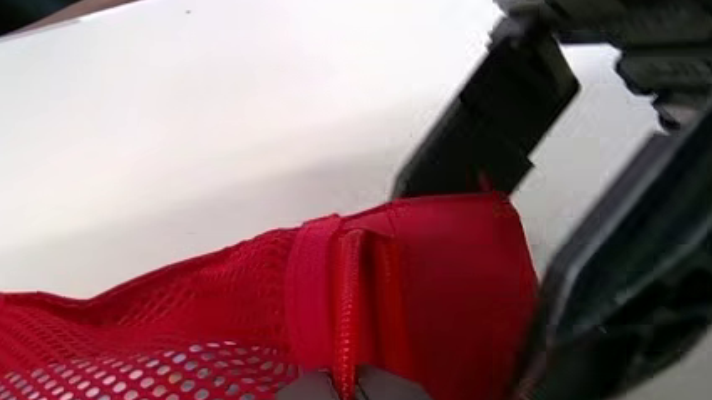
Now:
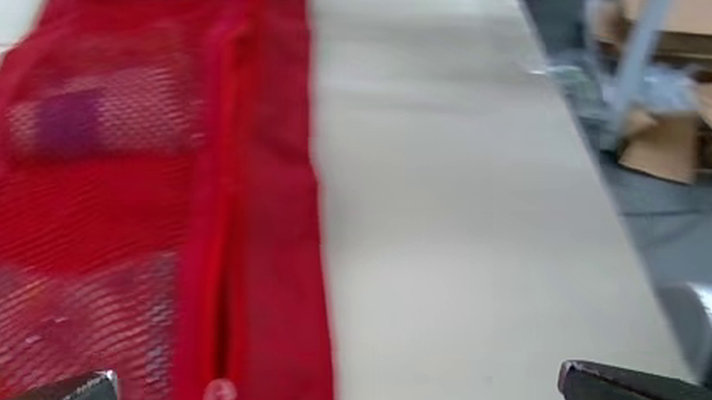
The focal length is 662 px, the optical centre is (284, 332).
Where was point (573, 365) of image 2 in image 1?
on the gripper
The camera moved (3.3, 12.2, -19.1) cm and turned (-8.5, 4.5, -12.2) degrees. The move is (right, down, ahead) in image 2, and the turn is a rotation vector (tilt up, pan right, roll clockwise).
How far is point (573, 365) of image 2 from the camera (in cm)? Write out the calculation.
In image 1: it moves with the camera, so can't triangulate
Estimated depth ≈ 10.1 cm
